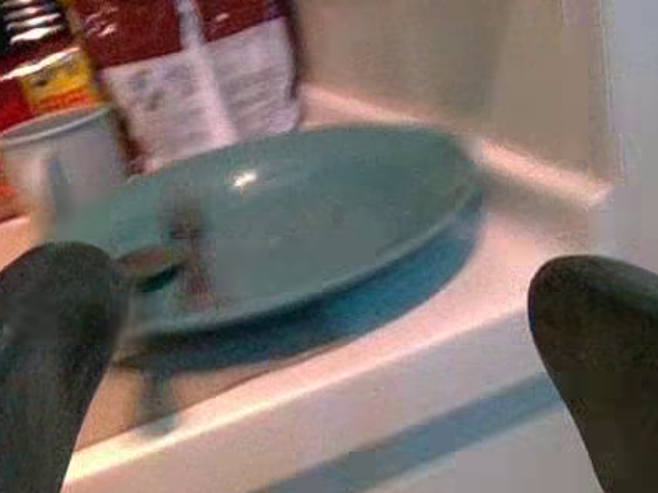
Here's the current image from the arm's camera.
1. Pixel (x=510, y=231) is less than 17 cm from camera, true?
no
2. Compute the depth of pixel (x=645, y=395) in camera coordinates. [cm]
8.0 cm
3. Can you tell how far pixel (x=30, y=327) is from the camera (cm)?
7.0 cm
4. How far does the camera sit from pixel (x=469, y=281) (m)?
0.290 m
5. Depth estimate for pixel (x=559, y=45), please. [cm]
26.2 cm
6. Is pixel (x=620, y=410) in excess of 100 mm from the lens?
no
